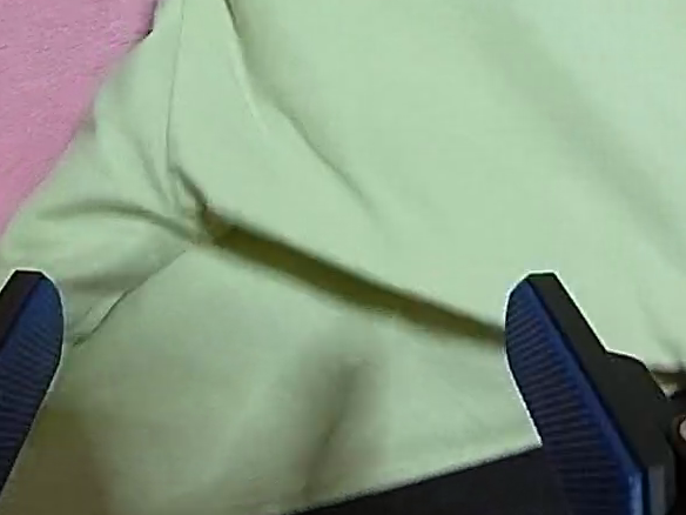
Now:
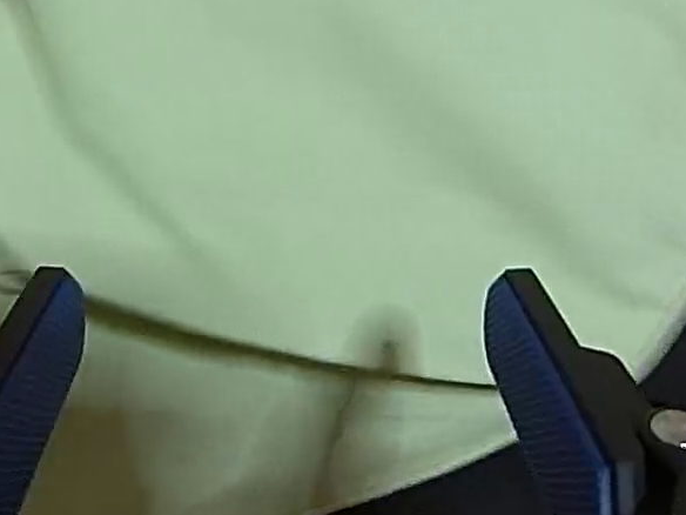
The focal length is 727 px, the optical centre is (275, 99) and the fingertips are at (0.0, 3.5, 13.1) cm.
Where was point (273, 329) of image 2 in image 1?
[439, 285]
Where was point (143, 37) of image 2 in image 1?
[332, 12]
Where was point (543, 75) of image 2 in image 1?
[654, 93]
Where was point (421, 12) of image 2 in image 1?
[558, 23]
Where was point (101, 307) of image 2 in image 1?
[288, 252]
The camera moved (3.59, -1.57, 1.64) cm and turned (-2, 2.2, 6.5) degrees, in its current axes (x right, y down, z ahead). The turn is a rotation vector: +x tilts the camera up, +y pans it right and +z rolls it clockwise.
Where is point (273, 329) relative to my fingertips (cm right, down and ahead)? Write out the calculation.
In image 1: (439, 285)
Lens distortion: small
Corrected for the turn = (439, 285) rotated by (2, -2.2, -6.5) degrees = (427, 239)
Shift in x = 427 - 273 = 154 px
Pixels from centre = 427 - 275 = 152 px
Depth = (focal length × move right - pixels from centre × move ahead) / shift = (727 × 3.59 - 152 × 1.64) / 154 = (2609.93 - 249.28) / 154 = 2360.65 / 154 = 15.3 cm
Right of the camera ≈ -0.1 cm
Down from the camera ≈ 5.0 cm
Offset = (right, down, depth) - fingertips = (-0.1, 5.0, 15.3) - (0.0, 3.5, 13.1) = (-0.1, 1.5, 2.2) cm
If I closed now, would that point be between the fingertips? no
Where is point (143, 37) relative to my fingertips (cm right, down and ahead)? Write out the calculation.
In image 1: (332, 12)
Lens distortion: small
Corrected for the turn = (332, 12) rotated by (2, -2.2, -6.5) degrees = (293, -18)
Shift in x = 293 - 143 = 150 px
Pixels from centre = 293 - 275 = 18 px
Depth = (focal length × move right - pixels from centre × move ahead) / shift = (727 × 3.59 - 18 × 1.64) / 150 = (2609.93 - 29.52) / 150 = 2580.41 / 150 = 17.2 cm
Right of the camera = (x - centre x) × depth / focal length = (143 - 275) × 17.2 / 727 = -3.1 cm
Down from the camera = (y - centre y) × depth / focal length = (37 - 99) × 17.2 / 727 = -1.5 cm
Offset = (right, down, depth) - fingertips = (-3.1, -1.5, 17.2) - (0.0, 3.5, 13.1) = (-3.1, -5.0, 4.1) cm
If I closed now, would that point be between the fingertips? no
